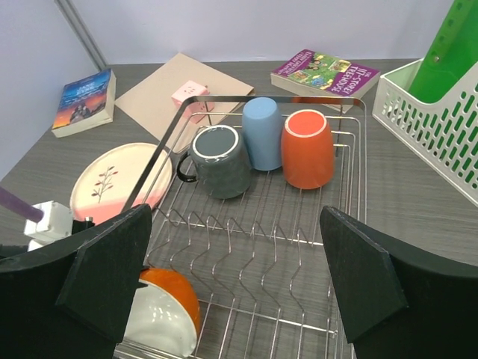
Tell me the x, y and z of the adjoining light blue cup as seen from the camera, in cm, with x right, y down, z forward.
(3.4, -8.4, 42.7)
